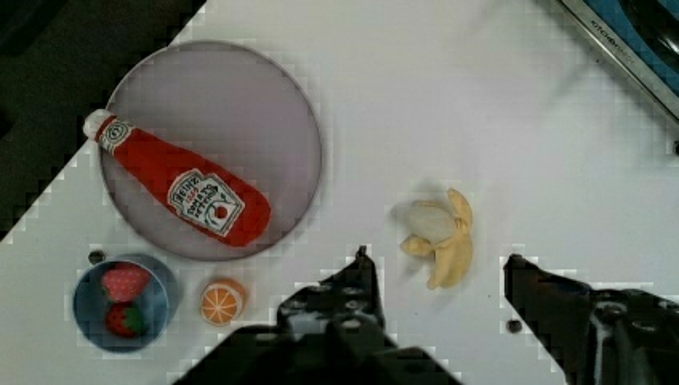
Judging from the image, how far is the spot at pixel 101,178 from the banana at 441,236 (mm)? No need to be exact.
398 mm
Tell me the distance between the spot at pixel 202,251 and the spot at pixel 244,137. (in mm) No need to be exact.
140 mm
From the camera, how far is the spot at pixel 420,202 (mm)? No need to be exact.
586 mm
Tell me the distance from the viewpoint to the banana at 441,236. (in mm) No need to be exact.
569 mm
Camera distance of the spot at pixel 101,178 (mm)? No need to be exact.
574 mm
Please tell me the depth of the spot at pixel 609,105 as seen from the camera. (in mm) No need to be exact.
597 mm
